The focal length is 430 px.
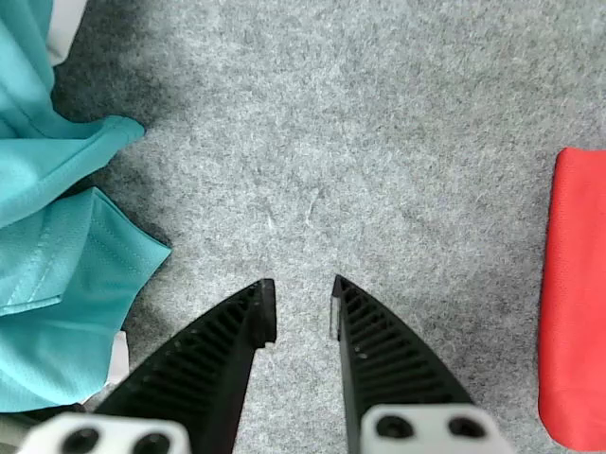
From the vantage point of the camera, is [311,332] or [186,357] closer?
[186,357]

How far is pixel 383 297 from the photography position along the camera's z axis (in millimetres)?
221

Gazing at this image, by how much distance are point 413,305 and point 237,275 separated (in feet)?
0.30

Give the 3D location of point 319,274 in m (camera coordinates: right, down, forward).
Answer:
(0.014, 0.027, 0.217)

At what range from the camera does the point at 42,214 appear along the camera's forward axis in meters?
0.17

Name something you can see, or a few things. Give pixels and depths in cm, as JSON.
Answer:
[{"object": "teal shirt", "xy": [46, 236], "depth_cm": 16.3}, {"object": "red shirt", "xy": [572, 304], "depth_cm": 21.0}]

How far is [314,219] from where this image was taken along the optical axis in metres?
0.21

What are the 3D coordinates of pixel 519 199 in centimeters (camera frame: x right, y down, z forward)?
(10.8, -1.1, 20.5)

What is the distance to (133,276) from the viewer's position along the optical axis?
0.21 meters

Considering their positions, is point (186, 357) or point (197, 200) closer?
point (186, 357)

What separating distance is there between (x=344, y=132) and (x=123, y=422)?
15.2 centimetres

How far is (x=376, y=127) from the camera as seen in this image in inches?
7.67

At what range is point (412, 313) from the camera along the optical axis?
0.735 ft

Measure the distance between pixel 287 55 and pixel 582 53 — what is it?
12.8cm

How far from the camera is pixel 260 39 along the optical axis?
184mm

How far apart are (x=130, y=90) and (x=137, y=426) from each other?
157 millimetres

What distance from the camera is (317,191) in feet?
0.67
